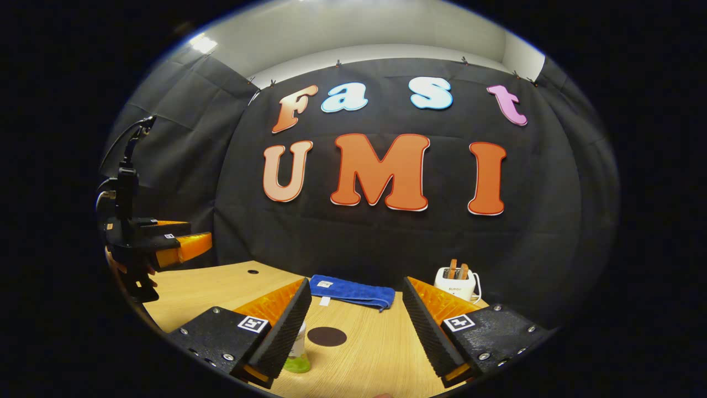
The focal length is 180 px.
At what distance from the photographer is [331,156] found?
0.686 m

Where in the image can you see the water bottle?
[297, 354]

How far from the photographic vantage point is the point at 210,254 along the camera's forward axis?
0.722 metres

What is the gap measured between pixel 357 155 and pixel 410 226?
35.3cm

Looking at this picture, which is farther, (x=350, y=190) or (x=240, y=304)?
(x=350, y=190)

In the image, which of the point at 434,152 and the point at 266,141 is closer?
the point at 434,152

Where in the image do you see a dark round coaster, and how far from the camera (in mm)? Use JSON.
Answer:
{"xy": [326, 336], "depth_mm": 321}

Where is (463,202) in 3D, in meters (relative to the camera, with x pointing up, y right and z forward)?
(0.006, 0.372, 0.528)

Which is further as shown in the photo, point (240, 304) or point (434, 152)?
point (434, 152)

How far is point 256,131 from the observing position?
850 millimetres

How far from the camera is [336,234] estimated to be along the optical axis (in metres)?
0.667

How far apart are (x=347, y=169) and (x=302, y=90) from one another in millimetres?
685

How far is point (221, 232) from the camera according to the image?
31.68 inches

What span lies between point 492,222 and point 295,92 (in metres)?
1.243

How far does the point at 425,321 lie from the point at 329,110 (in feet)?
2.894

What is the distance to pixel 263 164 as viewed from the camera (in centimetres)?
79.0

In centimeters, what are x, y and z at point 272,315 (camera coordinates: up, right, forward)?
(-7.6, -5.0, 7.7)

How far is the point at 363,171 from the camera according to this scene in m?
0.637

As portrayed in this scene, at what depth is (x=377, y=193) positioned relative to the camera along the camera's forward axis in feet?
2.030
